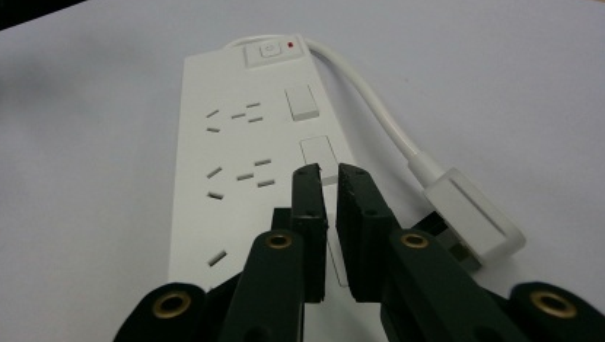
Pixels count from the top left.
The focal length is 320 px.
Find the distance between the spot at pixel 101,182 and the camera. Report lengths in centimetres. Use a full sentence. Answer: The range from the camera to the spot at pixel 101,182 is 18.3 cm.
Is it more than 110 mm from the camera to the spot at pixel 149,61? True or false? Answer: True
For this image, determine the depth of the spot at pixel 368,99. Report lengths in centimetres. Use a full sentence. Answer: Along the camera's viewing axis, the spot at pixel 368,99 is 16.9 cm out.
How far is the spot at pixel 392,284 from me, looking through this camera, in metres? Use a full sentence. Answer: From the viewpoint of this photo, the spot at pixel 392,284 is 0.068 m away.
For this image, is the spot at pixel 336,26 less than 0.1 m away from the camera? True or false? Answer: False
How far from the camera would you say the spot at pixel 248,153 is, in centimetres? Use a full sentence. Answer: The spot at pixel 248,153 sits 15.1 cm from the camera.
